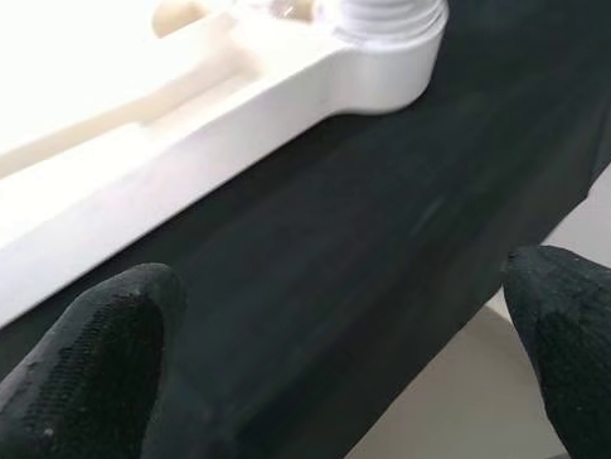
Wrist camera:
How much distance separates the camera from the spot at (382, 134)?
[1] 167 mm
[2] 237 mm
[3] 335 mm
[4] 118 mm
2
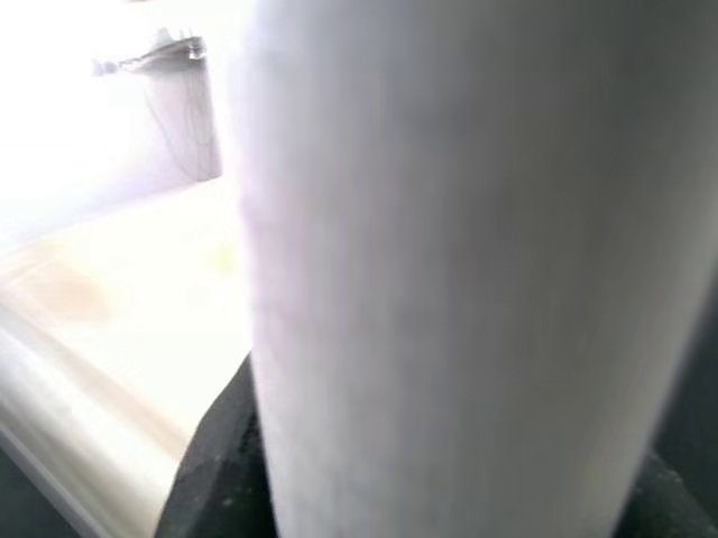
How much distance separates the camera from the spot at (398, 511)?
[1] 106 mm
[2] 61 mm
[3] 35 mm
2
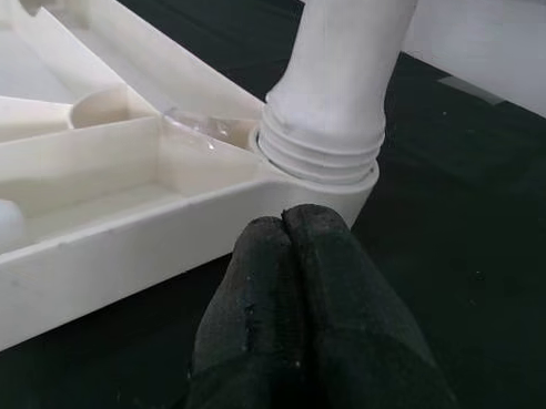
How much distance separates the camera from the spot at (19, 231)?
[1] 147 mm
[2] 320 mm
1
